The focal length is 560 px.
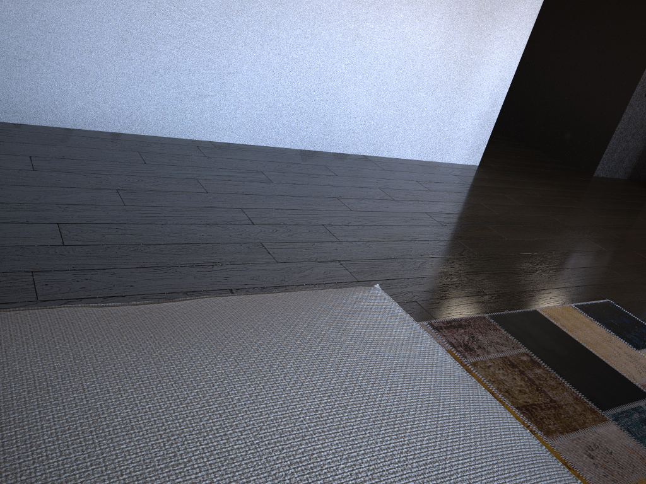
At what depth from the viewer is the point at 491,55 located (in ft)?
12.4

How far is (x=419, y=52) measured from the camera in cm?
347

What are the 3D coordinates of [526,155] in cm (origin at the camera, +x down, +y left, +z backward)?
(-82, -185, -509)

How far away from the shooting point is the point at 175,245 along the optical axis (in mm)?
1934

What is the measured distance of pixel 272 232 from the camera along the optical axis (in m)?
2.23

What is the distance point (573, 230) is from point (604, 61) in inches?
95.8

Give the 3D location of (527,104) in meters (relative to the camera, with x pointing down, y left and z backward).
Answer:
(-1.42, -2.06, -5.63)

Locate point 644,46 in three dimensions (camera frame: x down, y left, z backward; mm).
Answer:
(-1659, -2682, -4668)

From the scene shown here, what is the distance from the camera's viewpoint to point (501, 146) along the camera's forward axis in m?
5.20

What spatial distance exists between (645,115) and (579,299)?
3415mm

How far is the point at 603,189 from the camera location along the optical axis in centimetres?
465

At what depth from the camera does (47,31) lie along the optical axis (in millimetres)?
2451

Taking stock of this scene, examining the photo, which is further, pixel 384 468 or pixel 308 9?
pixel 308 9

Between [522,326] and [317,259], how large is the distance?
79cm

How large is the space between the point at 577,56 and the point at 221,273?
4654 millimetres

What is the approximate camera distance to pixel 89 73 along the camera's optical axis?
2616 mm

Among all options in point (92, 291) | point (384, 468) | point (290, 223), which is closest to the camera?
point (384, 468)

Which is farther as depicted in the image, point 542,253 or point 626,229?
point 626,229

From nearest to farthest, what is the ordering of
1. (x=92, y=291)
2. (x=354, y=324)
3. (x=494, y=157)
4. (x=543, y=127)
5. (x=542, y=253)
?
(x=354, y=324) < (x=92, y=291) < (x=542, y=253) < (x=494, y=157) < (x=543, y=127)

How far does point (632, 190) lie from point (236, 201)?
4.00 meters

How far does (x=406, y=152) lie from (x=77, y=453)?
342 centimetres

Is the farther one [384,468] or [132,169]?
[132,169]

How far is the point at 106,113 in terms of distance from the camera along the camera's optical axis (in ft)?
8.99
